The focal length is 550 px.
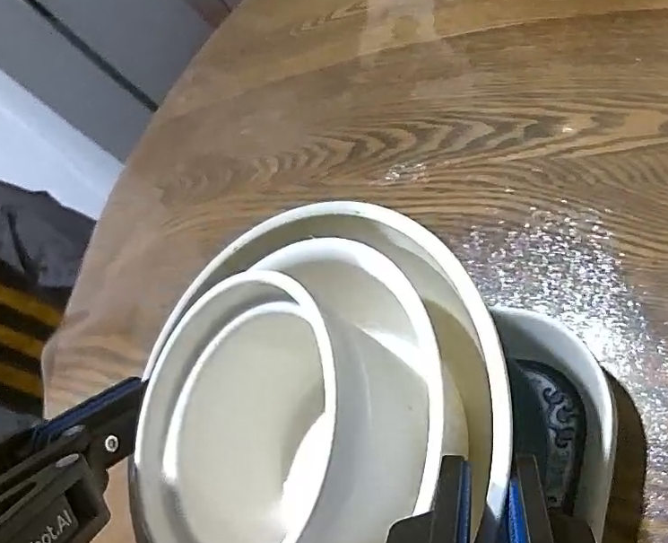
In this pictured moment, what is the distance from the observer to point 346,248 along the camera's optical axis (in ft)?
0.487

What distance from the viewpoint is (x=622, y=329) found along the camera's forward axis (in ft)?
0.574

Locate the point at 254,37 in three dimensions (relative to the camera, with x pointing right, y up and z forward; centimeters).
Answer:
(-8.3, 21.4, 47.7)

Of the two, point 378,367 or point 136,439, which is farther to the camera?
point 136,439

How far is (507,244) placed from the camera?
0.721 feet

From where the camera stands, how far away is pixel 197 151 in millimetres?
426

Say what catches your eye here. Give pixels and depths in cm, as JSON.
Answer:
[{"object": "blue plate", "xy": [559, 424], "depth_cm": 15.2}]

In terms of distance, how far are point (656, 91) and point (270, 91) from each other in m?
0.276

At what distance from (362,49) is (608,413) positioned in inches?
11.61

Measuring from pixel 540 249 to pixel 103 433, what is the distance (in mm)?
175

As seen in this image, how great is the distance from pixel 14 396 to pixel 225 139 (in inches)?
29.13

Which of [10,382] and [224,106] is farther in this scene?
[10,382]

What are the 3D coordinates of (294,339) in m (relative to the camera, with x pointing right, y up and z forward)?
(-0.012, -0.020, 0.162)

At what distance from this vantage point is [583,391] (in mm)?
153

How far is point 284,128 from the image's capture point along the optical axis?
1.192ft

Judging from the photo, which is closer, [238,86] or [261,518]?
[261,518]

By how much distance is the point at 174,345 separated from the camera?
163 mm

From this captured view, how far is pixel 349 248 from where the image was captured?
14.8 centimetres
